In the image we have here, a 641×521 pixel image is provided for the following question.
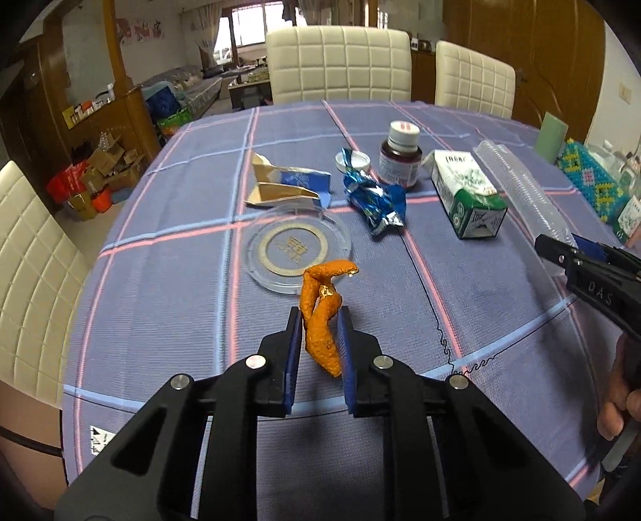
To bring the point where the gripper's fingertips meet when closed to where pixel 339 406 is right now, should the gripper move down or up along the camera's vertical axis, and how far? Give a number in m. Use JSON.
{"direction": "down", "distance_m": 0.053}

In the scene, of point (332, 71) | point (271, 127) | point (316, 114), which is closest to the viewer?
point (271, 127)

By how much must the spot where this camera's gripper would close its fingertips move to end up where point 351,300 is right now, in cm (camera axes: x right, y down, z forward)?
(2.3, -0.5, 4.2)

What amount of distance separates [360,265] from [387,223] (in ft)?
0.146

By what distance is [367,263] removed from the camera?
19.3 cm

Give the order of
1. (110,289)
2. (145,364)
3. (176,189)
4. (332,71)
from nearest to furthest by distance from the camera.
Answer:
(145,364) → (110,289) → (176,189) → (332,71)

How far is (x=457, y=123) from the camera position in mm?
420

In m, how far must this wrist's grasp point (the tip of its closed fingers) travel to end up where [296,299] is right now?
0.047

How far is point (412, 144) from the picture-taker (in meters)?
0.212

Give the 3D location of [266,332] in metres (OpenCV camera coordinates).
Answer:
(-0.036, 0.050, 0.158)

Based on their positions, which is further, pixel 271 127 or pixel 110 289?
pixel 271 127

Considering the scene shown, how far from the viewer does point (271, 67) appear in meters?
0.466

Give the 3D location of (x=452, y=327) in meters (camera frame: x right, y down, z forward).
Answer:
(0.095, 0.050, 0.154)

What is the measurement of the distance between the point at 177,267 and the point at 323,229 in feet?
0.448

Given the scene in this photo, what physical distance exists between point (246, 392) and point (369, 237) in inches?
6.76

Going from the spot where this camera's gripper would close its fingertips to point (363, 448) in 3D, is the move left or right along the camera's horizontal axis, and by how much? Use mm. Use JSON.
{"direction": "right", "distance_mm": 25}

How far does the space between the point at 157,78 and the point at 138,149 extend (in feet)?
7.819

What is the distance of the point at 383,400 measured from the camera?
6.3 cm

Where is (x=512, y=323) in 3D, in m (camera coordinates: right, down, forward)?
(0.155, 0.053, 0.150)

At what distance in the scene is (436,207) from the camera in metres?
0.235

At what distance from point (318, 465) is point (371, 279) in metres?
0.135

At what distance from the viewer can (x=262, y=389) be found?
0.067 metres

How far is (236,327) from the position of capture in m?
0.161

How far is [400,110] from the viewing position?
44.2 centimetres

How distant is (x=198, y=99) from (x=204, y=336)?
3711mm

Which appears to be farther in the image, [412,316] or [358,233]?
[358,233]

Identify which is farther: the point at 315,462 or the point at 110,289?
the point at 110,289
